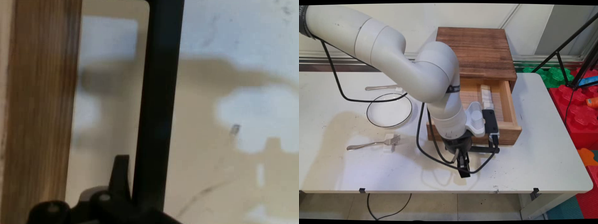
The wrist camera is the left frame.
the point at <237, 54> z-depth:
23.8 cm
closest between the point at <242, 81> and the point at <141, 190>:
The point at <141, 190>
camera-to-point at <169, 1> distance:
15.8 cm
